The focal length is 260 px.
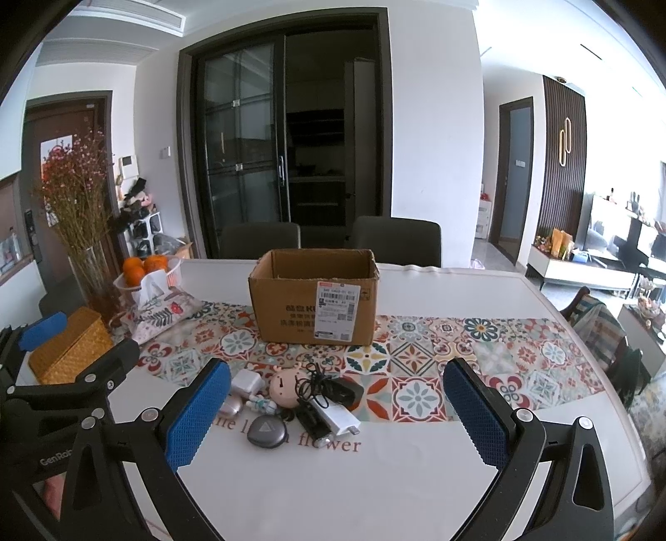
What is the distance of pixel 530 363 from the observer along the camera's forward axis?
41.8 centimetres

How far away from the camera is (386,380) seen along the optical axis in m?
0.431

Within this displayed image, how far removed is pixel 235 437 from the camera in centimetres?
32.3

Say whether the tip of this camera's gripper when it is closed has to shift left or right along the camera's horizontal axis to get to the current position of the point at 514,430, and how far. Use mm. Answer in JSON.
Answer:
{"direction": "right", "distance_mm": 56}

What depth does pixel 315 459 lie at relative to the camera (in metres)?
0.300

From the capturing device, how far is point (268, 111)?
143.7 centimetres

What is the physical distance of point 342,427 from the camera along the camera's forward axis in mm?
315

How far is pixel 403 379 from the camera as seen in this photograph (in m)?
0.429

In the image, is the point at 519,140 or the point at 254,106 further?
the point at 519,140

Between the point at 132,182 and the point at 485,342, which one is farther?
the point at 132,182

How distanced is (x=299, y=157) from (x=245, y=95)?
136.0 cm

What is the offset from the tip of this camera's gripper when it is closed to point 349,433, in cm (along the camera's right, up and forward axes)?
(1.7, -18.3, 21.0)

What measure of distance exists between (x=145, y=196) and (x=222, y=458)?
2.243 m

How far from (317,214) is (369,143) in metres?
1.428

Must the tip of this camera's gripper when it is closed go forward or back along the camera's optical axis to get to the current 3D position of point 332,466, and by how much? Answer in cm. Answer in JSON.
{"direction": "forward", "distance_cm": 16.2}

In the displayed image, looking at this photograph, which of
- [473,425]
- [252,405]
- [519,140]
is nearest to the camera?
[473,425]

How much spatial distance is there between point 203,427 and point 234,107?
80.28 inches

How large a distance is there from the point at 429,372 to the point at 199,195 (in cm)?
206.3

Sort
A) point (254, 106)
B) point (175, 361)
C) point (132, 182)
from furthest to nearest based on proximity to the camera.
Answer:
point (132, 182), point (254, 106), point (175, 361)

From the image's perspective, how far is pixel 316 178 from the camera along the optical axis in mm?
2727

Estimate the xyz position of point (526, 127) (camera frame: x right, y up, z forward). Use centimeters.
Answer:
(249.6, 209.5, 216.9)

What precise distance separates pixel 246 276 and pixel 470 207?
4.742ft

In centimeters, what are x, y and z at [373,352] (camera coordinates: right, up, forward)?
(7.3, -13.1, 49.4)

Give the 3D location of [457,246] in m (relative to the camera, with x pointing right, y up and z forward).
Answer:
(0.839, 0.275, 1.630)

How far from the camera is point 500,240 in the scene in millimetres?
3300

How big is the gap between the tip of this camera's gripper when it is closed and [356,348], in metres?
0.388

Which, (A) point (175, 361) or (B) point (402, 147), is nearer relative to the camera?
(A) point (175, 361)
